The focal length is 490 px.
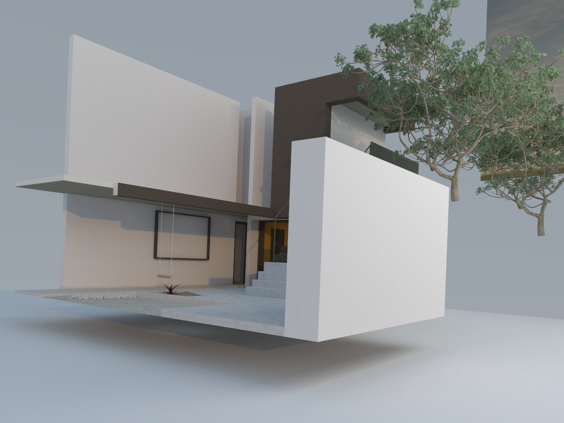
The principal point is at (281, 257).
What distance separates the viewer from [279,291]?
33.0 feet

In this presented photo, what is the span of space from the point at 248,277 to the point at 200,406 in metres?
9.82

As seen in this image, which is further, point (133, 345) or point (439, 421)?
point (133, 345)

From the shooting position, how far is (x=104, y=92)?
38.4 ft

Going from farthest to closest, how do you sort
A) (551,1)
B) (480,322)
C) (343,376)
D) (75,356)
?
1. (551,1)
2. (480,322)
3. (75,356)
4. (343,376)

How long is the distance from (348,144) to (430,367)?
817cm

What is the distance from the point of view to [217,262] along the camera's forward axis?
14909 millimetres

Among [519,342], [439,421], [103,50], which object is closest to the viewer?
[439,421]

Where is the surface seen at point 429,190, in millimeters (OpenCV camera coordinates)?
(2468, -1125, 8146)

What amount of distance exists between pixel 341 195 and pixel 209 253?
9.22 metres

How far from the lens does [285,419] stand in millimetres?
4768

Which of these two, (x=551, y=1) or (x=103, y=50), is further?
(x=551, y=1)

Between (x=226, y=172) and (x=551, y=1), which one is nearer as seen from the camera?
(x=226, y=172)

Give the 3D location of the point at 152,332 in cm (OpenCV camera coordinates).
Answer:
(-258, 150, 967)

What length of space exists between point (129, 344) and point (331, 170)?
4.88m

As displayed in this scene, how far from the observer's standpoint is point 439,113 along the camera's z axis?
10888 mm

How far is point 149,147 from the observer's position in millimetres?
12791

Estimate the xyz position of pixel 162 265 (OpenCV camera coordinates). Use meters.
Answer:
(-3.26, 0.21, 13.24)

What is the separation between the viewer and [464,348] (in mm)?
9294

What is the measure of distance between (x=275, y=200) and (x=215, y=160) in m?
2.39

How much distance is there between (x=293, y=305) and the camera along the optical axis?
19.0ft

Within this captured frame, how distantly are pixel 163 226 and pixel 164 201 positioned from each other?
98.9 inches

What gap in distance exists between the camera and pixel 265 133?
1526 cm
